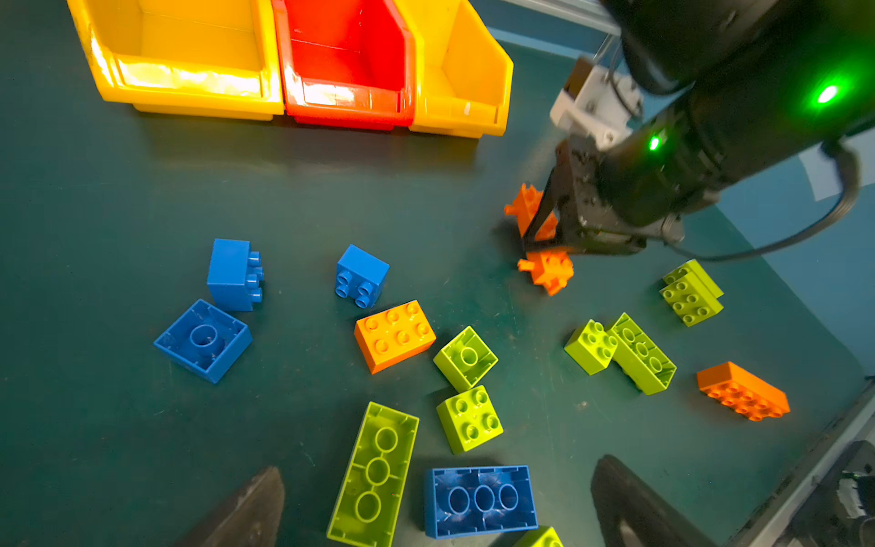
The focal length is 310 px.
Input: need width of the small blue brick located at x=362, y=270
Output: approx. 34 millimetres
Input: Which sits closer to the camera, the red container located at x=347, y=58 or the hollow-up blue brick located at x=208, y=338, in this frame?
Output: the hollow-up blue brick
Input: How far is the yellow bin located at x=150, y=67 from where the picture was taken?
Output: approx. 219 millimetres
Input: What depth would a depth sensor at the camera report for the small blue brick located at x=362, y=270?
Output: approx. 209 millimetres
